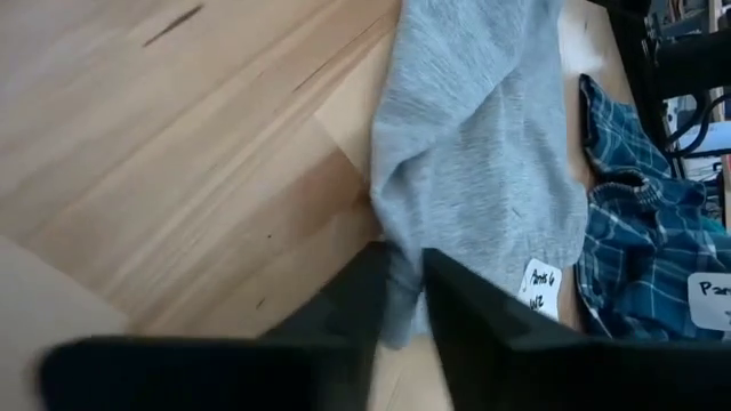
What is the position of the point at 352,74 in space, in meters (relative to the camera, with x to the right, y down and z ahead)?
(-0.004, -0.043, 0.122)

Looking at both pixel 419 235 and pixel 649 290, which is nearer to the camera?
pixel 419 235

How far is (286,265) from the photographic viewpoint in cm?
10.1

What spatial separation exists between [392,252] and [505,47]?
0.12 metres

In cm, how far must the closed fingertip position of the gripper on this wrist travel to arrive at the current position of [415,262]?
0.9

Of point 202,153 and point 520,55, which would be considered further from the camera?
point 520,55

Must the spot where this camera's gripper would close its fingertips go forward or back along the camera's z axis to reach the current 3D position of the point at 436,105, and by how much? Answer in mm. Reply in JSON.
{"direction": "forward", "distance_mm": 28}

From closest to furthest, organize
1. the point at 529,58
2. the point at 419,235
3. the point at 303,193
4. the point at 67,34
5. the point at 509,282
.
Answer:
the point at 67,34 → the point at 303,193 → the point at 419,235 → the point at 509,282 → the point at 529,58

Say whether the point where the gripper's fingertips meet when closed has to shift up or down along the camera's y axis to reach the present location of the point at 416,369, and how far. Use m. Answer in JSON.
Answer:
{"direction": "down", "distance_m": 0.041}

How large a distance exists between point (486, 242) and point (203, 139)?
4.36 inches

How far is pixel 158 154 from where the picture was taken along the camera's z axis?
0.08m

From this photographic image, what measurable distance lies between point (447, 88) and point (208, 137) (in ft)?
0.30

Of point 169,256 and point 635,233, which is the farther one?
point 635,233

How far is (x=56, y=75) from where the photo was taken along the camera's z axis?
0.229ft

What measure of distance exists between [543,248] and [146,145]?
0.18 m

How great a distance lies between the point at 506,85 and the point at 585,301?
15.5 centimetres

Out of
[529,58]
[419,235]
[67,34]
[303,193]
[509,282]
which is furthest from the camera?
[529,58]

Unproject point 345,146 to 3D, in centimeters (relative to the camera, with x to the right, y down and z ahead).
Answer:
(-0.6, -1.9, 11.8)

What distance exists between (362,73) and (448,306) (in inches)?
3.28

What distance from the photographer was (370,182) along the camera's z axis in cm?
12.5

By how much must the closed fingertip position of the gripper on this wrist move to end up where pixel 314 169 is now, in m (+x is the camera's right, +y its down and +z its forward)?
(-0.025, -0.029, 0.000)

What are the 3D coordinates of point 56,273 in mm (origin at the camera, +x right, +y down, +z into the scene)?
(-57, 13, 68)

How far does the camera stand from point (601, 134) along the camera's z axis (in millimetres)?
279

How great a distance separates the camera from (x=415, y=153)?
0.13 metres

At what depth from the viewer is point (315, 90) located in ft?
0.37

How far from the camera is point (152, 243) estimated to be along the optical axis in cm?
7.9

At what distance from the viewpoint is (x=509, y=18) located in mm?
181
